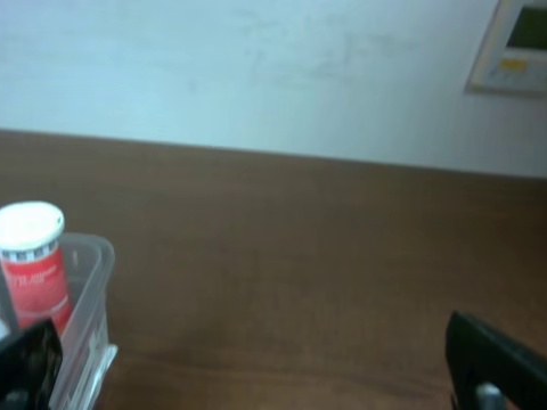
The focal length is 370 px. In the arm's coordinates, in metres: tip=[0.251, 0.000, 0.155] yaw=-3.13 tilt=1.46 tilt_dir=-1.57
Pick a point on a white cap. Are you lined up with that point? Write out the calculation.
White cap: at (25, 226)
Going straight down, the gripper lands: below the image
Gap right in the image ≈ -0.098 m
Gap up in the image ≈ 0.078 m
Image right, in the arm's axes = (cos(yaw), sin(yaw)) = (cos(-3.13), sin(-3.13)) = (-1.000, -0.012)
Image up, in the arm's axes = (-sin(yaw), cos(yaw)) = (0.012, -1.000)
Move = gap right × image right + gap up × image up = -0.098 × (-1.000, -0.012) + 0.078 × (0.012, -1.000) = (0.099, -0.077) m
Goal = tip + move = (0.251, 0.000) + (0.099, -0.077) = (0.350, -0.077) m
Length of the move = √(0.099² + (-0.077)²) = 0.125 m
Lined up (within 0.02 m)? 0.125 ≥ 0.02, so no
